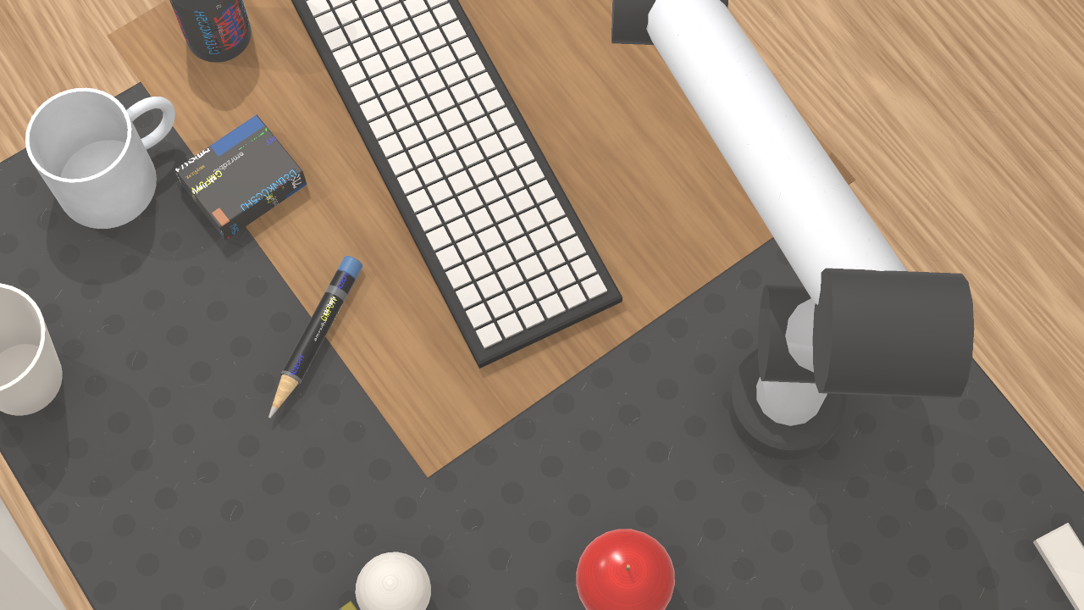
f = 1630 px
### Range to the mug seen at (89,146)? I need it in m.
1.39 meters

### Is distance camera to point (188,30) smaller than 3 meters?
yes

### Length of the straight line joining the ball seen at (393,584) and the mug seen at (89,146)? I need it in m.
0.48 meters

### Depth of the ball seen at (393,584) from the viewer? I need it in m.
1.20 meters

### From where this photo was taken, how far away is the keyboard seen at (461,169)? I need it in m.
1.37 meters

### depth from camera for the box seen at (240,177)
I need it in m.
1.35 meters

